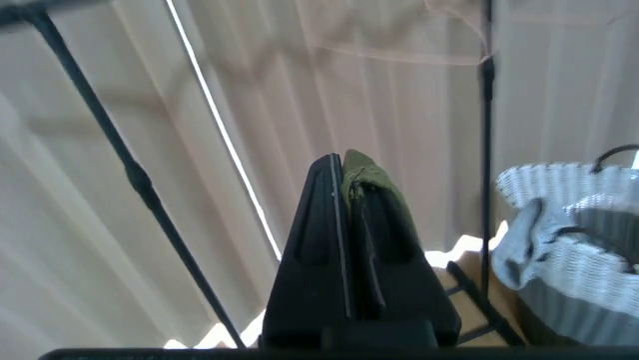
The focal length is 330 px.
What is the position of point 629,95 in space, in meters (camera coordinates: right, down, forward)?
(1.056, -0.273, 1.075)

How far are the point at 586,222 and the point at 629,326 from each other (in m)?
0.316

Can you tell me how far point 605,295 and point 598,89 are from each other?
0.717m

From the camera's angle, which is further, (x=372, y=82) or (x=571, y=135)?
(x=571, y=135)

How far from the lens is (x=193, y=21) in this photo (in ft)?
2.209

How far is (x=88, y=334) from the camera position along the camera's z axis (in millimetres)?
1053

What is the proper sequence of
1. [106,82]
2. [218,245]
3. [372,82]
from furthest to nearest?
[218,245] > [372,82] > [106,82]

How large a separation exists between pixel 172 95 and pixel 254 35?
23.9 centimetres

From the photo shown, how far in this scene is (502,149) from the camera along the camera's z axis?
41.39 inches

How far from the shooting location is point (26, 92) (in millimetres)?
672

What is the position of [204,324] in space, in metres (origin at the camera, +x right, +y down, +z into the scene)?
(-0.395, 0.528, 1.160)

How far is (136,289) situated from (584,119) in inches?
61.59

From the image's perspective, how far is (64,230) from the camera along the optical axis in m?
0.861

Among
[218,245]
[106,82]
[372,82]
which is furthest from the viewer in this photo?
[218,245]

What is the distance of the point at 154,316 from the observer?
3.563ft

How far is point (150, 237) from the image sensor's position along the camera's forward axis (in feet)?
3.044

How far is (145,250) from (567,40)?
1.357 metres

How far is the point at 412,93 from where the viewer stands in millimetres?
892

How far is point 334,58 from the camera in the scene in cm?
79.2

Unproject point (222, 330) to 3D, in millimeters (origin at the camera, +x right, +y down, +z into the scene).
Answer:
(-339, 564, 1190)

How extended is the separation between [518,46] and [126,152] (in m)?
1.006
